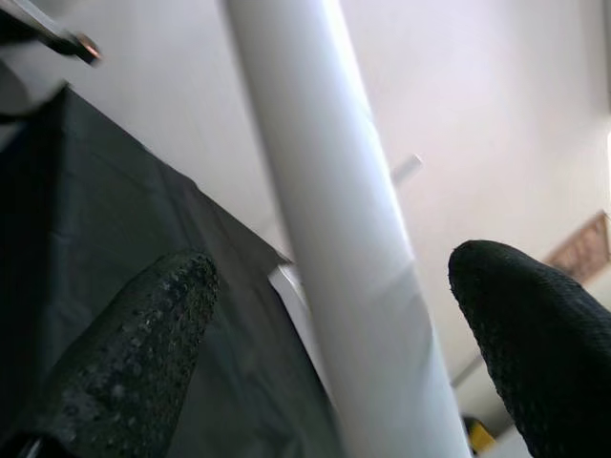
I'd like to know which is nearer the camera: pixel (374, 391) or pixel (179, 72). Reply in plain English.
Pixel (374, 391) is nearer the lens.

For this image, determine the depth of the leg at (334, 239). Reply in plain English.
Close to 9.1 cm.

Please identify which of pixel (197, 88) and pixel (232, 346) is nearest the camera. Reply in plain English.
Pixel (232, 346).

Estimate, in the real 3D scene, the distance from the leg at (334, 239) to pixel (326, 306). Reply in plain English.
About 1.6 cm apart.

